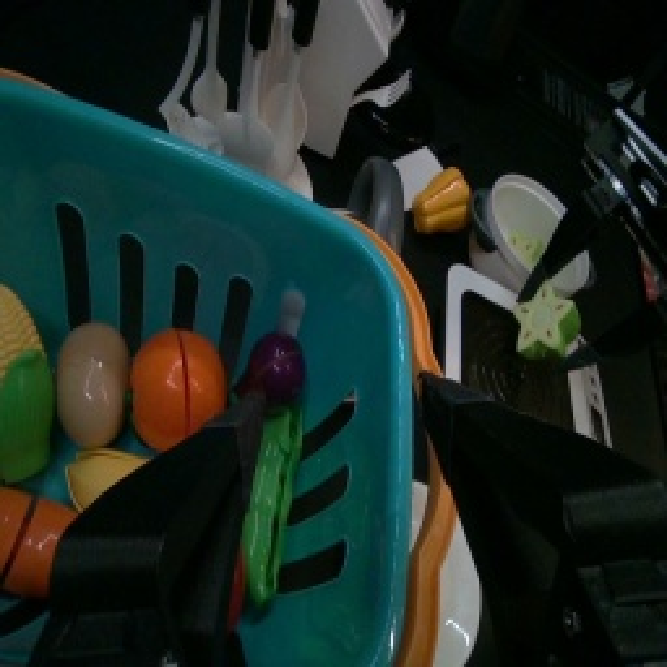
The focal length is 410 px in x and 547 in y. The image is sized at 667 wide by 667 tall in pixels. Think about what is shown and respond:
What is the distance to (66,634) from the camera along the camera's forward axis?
6.9cm

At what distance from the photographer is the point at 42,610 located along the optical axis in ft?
0.685

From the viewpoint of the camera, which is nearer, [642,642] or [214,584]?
[642,642]

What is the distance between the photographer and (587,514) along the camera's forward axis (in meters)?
0.071

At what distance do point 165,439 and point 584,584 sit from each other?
211 millimetres

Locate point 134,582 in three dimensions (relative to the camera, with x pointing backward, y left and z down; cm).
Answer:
(-7.0, 3.4, 3.2)

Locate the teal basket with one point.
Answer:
(157, 196)

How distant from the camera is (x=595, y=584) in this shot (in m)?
0.069

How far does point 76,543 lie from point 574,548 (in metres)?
0.089

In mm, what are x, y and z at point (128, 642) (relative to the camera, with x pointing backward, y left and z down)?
(-67, 33, 38)

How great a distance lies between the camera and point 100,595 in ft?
0.230

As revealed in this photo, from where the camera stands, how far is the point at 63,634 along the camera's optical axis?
0.069 meters

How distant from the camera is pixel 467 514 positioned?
115mm

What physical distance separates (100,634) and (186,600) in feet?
0.121

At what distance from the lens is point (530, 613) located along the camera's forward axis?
0.098 metres

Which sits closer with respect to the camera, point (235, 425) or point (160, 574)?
point (160, 574)

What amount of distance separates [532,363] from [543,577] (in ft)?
1.020
